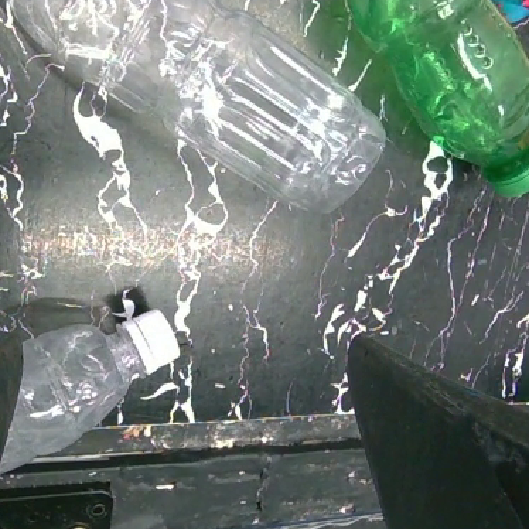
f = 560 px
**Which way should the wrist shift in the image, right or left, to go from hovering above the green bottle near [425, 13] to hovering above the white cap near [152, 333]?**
Left.

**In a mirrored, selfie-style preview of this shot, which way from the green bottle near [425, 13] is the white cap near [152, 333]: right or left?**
Right.

